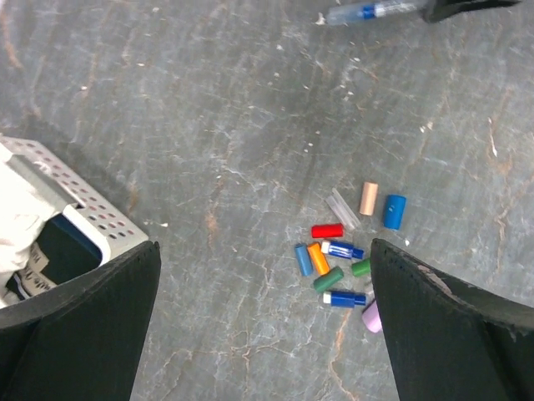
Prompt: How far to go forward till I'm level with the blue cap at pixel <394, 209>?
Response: ~122 mm.

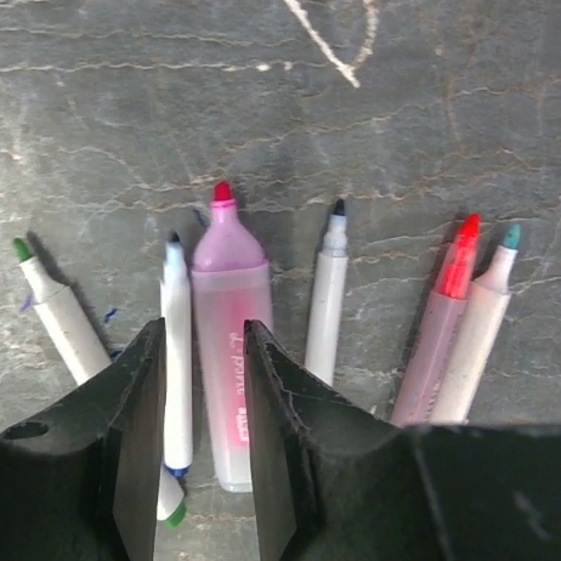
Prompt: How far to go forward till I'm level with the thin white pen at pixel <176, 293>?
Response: ~19 mm.

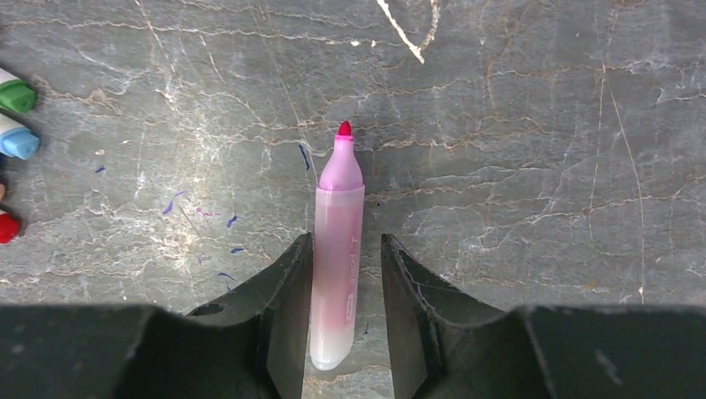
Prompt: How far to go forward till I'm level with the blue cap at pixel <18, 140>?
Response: ~24 mm.

